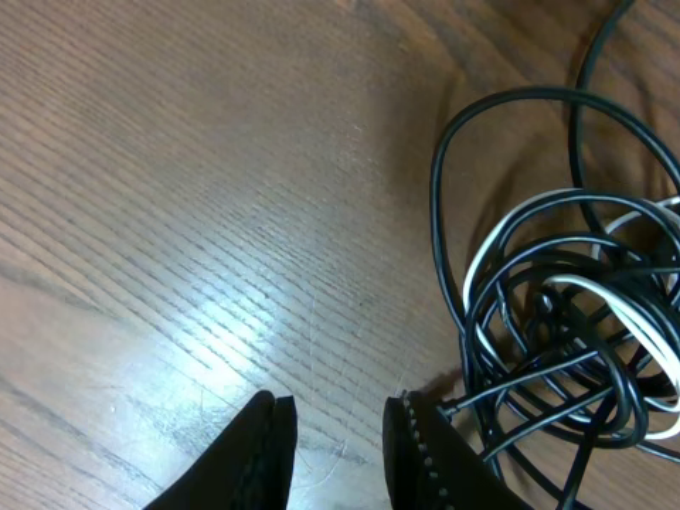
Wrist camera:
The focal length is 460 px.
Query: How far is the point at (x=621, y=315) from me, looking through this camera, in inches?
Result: About 6.7 inches
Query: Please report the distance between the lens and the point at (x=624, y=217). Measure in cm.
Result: About 21.0 centimeters
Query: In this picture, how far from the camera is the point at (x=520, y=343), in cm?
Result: About 21.0 centimeters
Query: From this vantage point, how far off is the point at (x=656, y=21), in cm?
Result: About 20.1 centimeters
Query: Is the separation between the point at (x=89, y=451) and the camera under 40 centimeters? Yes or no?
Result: Yes
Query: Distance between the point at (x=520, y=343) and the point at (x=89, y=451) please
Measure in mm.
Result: About 226 millimeters
